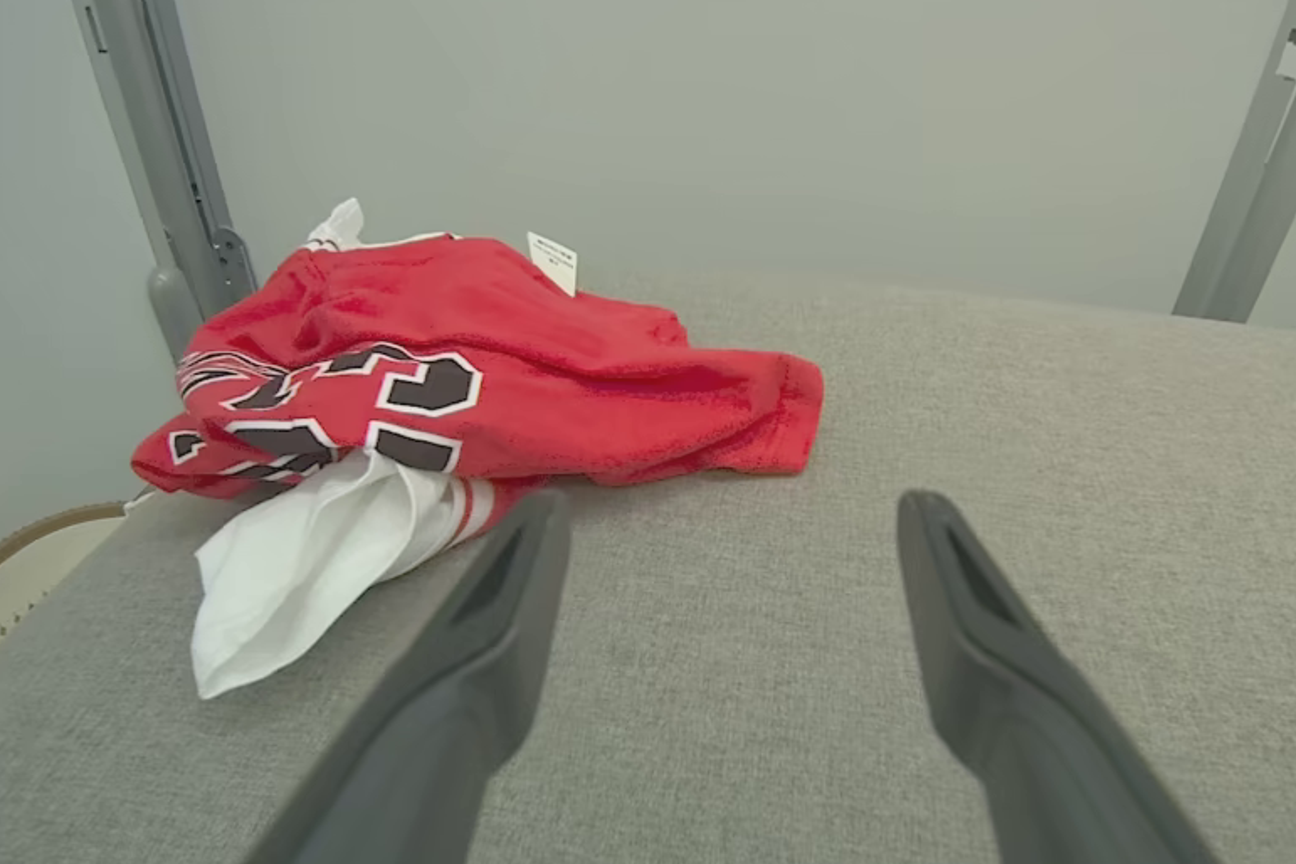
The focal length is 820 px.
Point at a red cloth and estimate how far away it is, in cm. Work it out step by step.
Position in the image: (405, 350)
Edges: (180, 361), (822, 385)
Size in the image = √((822 − 180)² + (385 − 361)²) = 642 px
True size ≈ 24.6 cm
Depth = focal length × true size / size in the image = 820 × 24.6 / 642 = 31.4 cm
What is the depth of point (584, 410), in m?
0.29
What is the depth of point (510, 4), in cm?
70.6
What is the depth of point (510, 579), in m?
0.09
